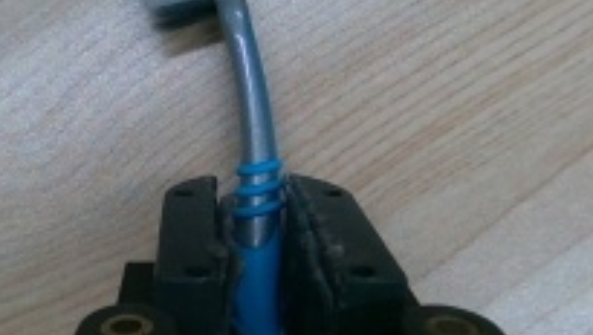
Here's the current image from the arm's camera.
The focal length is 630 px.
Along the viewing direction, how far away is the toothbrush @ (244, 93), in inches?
4.1 in
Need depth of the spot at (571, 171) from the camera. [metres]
0.119 m
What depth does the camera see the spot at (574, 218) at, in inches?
4.7 in
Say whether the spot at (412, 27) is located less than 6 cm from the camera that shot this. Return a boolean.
false
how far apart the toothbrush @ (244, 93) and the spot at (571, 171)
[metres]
0.060 m
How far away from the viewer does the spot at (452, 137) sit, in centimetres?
11.8 cm
